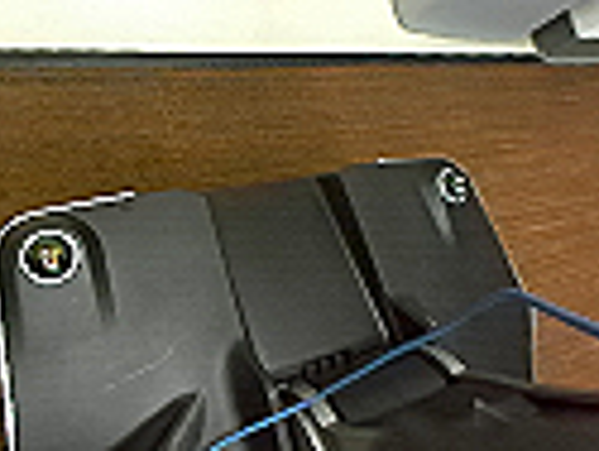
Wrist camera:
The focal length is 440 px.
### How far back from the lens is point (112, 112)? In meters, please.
Depth: 0.689 meters.

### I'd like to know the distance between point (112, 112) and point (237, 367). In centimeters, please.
Roughly 47.6 centimeters.

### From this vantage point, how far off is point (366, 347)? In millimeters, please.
Its depth is about 540 millimeters.

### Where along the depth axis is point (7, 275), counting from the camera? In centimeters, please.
Somewhere near 39.3 centimeters.

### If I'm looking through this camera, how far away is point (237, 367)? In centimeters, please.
I'd say 44.6 centimeters.

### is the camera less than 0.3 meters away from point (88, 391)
no

